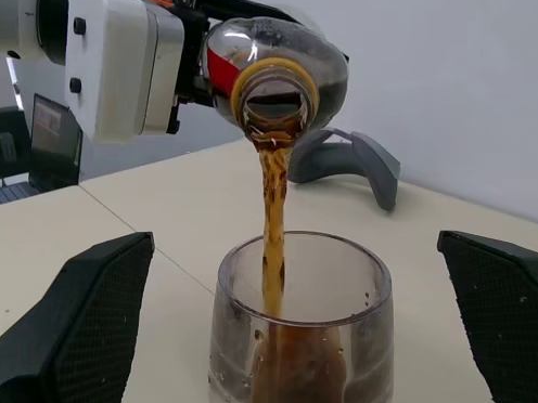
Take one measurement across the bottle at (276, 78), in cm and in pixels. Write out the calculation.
Physical size ≈ 5.3 cm
Opposite edges: (219, 25), (325, 124)
Size in pixels = √((325 - 219)² + (124 - 25)²) = 145 px
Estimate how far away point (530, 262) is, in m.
0.074
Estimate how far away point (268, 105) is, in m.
0.142
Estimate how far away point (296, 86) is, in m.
0.140
